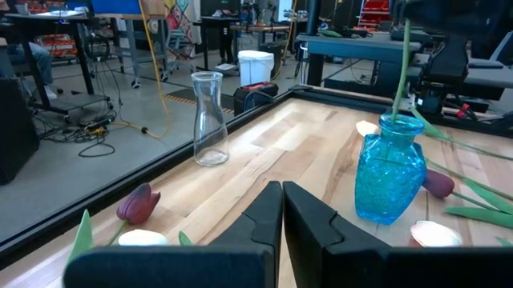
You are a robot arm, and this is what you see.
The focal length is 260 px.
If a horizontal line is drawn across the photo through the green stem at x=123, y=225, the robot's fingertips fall above it.
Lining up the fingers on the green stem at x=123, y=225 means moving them 0.167 meters left and 0.133 meters down.
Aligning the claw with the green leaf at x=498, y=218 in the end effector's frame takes 0.296 meters right and 0.144 meters down.
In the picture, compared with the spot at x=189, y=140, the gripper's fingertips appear lower.
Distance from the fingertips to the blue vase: 0.223 meters.
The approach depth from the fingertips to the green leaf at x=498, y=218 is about 0.182 meters.
